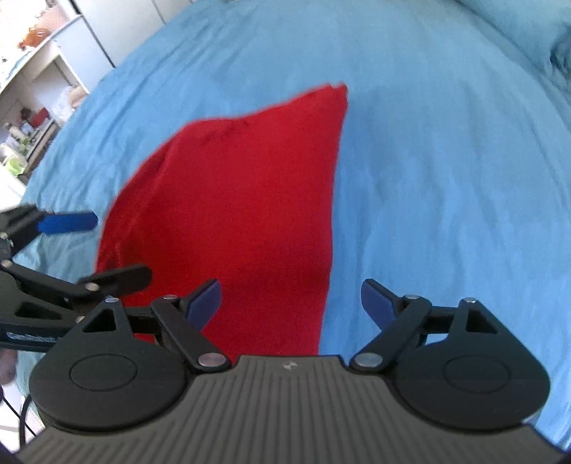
The distance from the camera to pixel (x=192, y=309) is 0.094 m.
Relative to the camera, pixel (x=385, y=188) sits at a depth of 0.207 m.
Relative to the camera, pixel (x=381, y=370) sits at a depth of 0.055 m.
The depth of pixel (x=461, y=60) exceeds that of pixel (x=406, y=312) by 0.207 m.
The depth at pixel (x=364, y=136) is 0.243 m.
